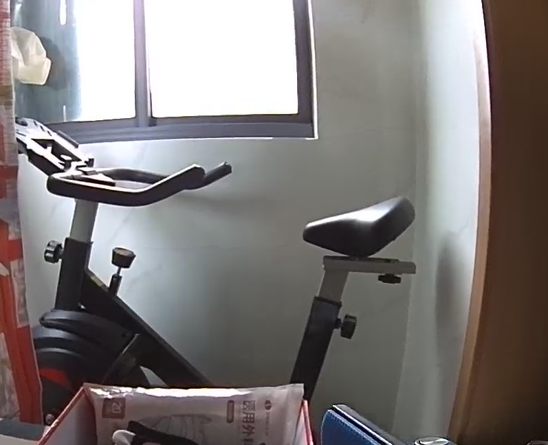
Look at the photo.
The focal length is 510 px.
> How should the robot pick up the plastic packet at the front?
Pinch it gently by an edge and lift slowly, so the thin plastic doesn't tear.
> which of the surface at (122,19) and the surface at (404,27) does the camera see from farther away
Farther: the surface at (122,19)
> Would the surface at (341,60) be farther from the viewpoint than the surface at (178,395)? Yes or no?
yes
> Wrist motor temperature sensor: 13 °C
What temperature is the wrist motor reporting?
13 °C
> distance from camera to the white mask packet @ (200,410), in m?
Estimated at 0.62 m.
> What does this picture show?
A black exercise bike stands by a bright window in a pale-walled room, with a box holding a plastic packet in the foreground.
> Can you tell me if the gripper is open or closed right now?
I can't tell, because the gripper's jaws aren't clearly visible in this view.
